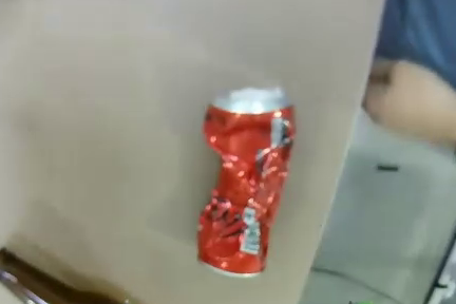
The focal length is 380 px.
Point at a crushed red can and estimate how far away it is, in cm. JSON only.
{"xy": [249, 122], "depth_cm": 22.6}
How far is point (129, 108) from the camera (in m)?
0.25
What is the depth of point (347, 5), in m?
0.25
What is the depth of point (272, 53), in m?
0.25
